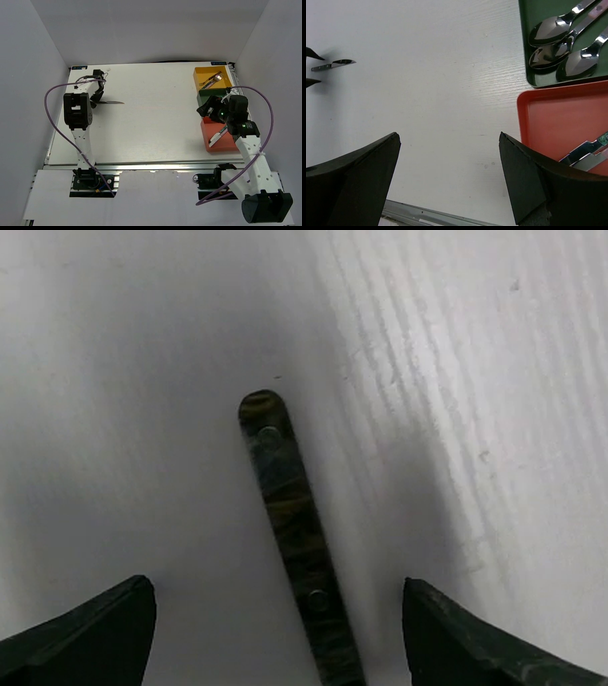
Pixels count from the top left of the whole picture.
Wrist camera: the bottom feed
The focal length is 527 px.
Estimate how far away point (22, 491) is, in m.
0.147
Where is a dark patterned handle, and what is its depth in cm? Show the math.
Pixel: (307, 573)
Edge pixels: (290, 586), (334, 573)
Span in pixels = √((334 − 290)² + (586 − 573)²) = 46 px
True span ≈ 1.3 cm
Distance from the camera = focal length × true span ÷ span in pixels = 527 × 1.3 ÷ 46 = 14.9 cm
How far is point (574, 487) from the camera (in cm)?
14.1
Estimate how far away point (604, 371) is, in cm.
13.2
